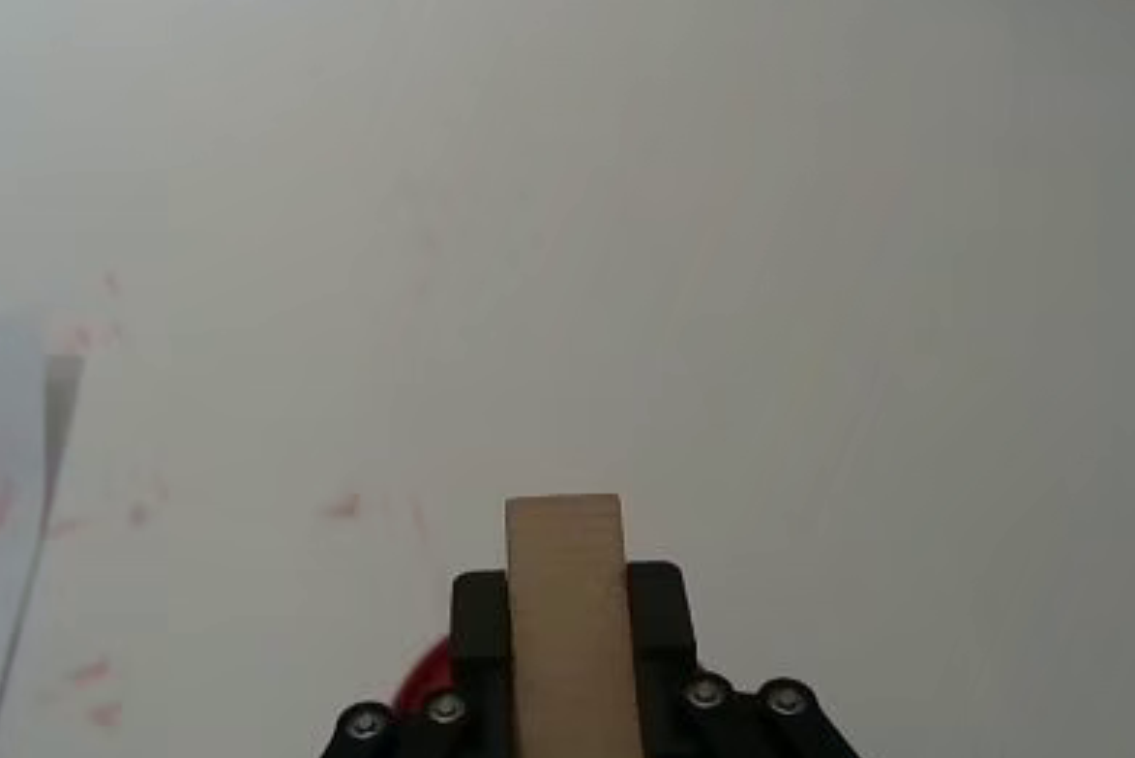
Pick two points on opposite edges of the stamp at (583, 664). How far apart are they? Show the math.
Physical size ≈ 1.6 cm
Edge pixels: (512, 667), (634, 663)
Size in the image = √((634 - 512)² + (667 - 663)²) = 122 px
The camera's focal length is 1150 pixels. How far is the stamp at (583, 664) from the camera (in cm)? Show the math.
Distance from the camera = focal length × physical size / size in the image = 1150 × 1.6 / 122 = 15.1 cm
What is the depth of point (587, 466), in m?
0.252
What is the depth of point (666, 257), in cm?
28.9
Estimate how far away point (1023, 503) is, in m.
0.249
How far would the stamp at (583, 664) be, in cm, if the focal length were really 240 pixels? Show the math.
Distance from the camera = focal length × physical size / size in the image = 240 × 1.6 / 122 = 3.1 cm
